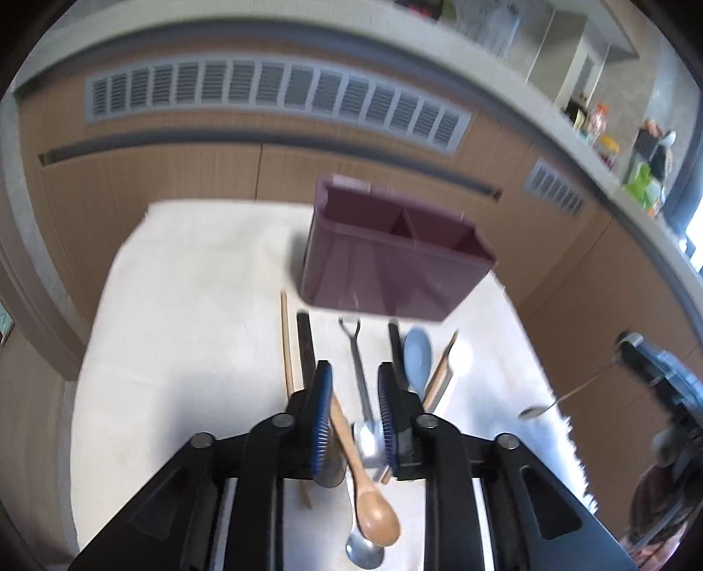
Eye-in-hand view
Estimate the distance from the camera to the spot at (563, 236). In centimetres, please. Leave out the unit. 57.5
Estimate the distance from the camera to the spot at (240, 204). In centimetres, please. Leave out the unit. 35.8
Estimate the distance from the camera to the spot at (289, 422). In centimetres, please. Leave out the unit. 7.8
Estimate the distance from the camera to the spot at (297, 411). In centimetres, please. Leave out the unit. 8.7
Estimate the distance from the camera to the spot at (456, 445). In centimetres, please. Leave out the unit. 6.3
Estimate the distance from the camera to the spot at (340, 88). In centimetres, please. Leave out the unit. 27.0
